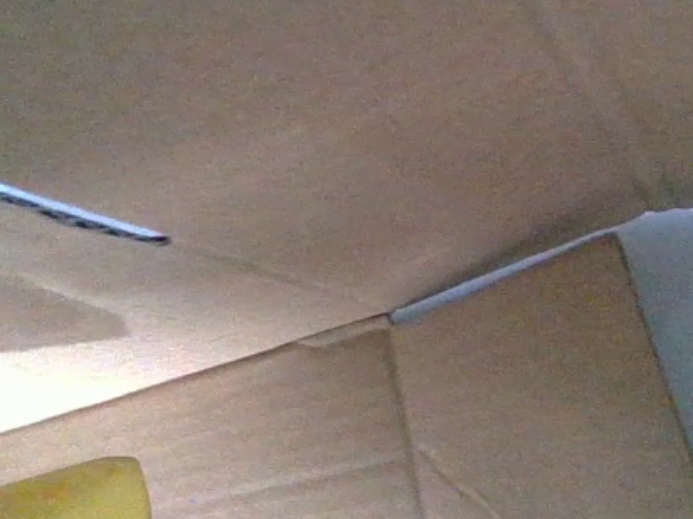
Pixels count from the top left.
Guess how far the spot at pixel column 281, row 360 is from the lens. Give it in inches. The depth is 5.4 in.
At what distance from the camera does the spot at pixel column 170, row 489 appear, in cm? That's 14.9 cm.
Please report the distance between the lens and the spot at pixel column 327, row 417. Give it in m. 0.131 m or so.
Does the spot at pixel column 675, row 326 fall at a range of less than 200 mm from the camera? Yes
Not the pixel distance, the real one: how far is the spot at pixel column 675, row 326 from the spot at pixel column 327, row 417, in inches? The distance is about 2.6 in.
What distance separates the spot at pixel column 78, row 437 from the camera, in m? Depth: 0.165 m.
